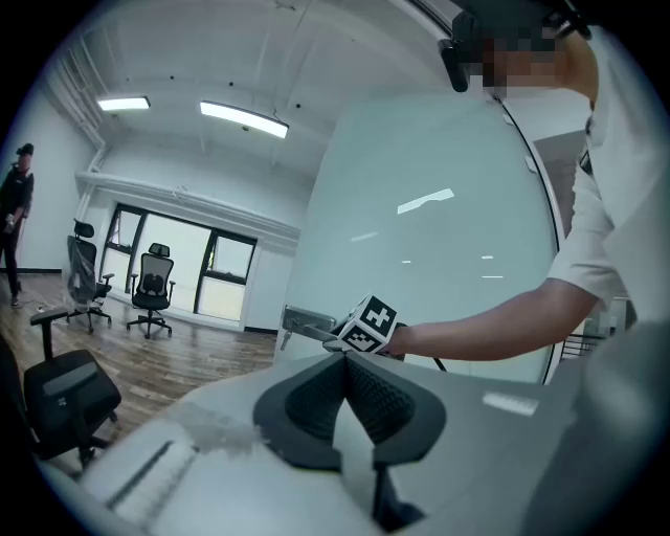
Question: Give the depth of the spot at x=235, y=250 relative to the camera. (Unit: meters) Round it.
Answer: ~2.51 meters

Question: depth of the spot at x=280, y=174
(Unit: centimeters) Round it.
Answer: ~257 centimeters

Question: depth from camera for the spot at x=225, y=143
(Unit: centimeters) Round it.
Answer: ~195 centimeters

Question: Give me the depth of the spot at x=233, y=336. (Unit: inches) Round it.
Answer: ~82 inches

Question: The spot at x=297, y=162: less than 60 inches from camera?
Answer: no

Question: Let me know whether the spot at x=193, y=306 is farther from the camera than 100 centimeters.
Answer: yes

